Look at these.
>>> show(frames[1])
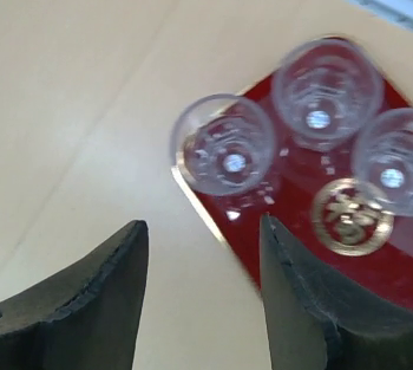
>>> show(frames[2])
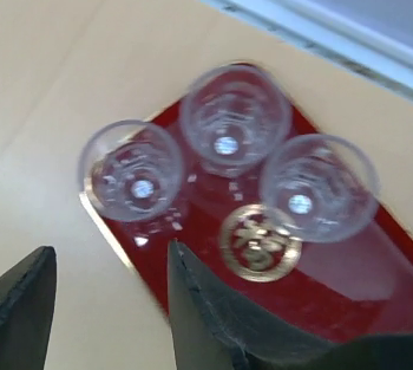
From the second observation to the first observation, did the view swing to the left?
Yes
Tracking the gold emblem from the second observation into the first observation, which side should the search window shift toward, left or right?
Right
